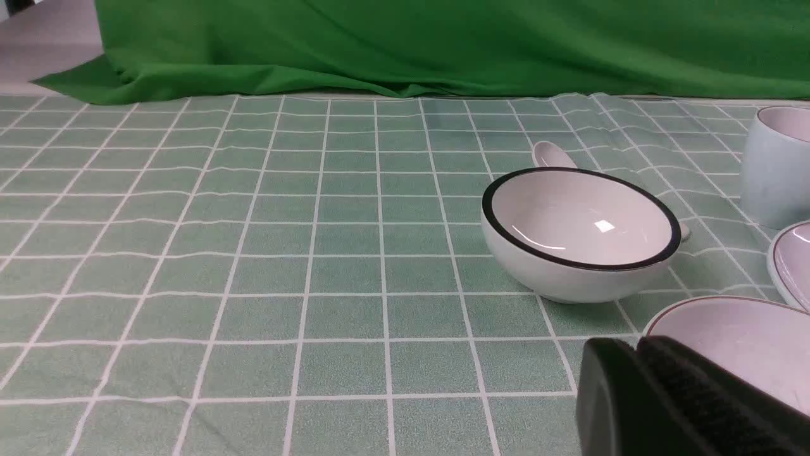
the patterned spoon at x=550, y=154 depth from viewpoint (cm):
48.6
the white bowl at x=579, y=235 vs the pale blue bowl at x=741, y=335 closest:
pale blue bowl
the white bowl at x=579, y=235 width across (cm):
11.1
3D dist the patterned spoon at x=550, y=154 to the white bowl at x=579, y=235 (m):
0.139
